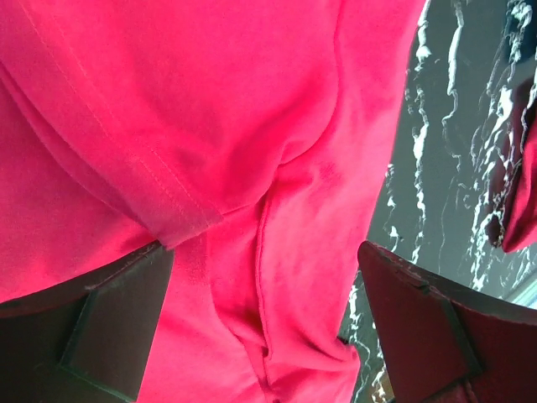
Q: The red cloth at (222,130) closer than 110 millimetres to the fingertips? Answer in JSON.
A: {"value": true}
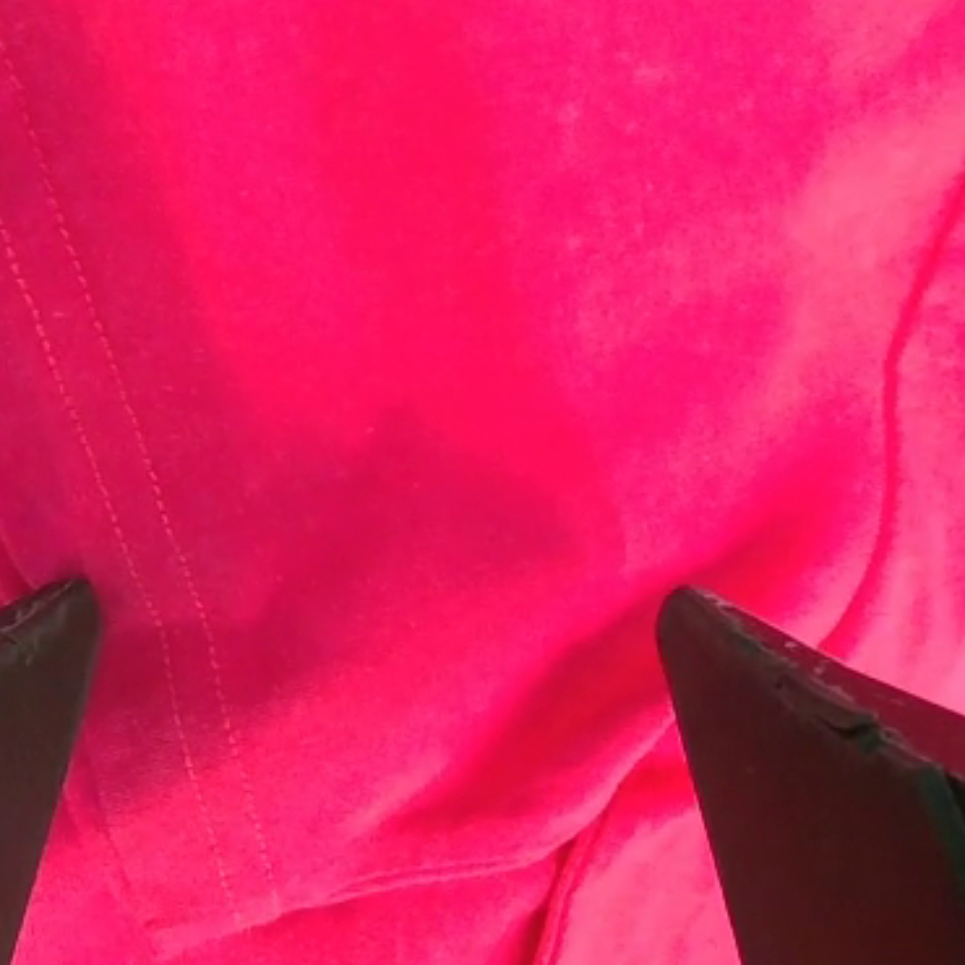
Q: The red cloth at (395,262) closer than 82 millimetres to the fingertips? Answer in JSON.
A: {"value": true}
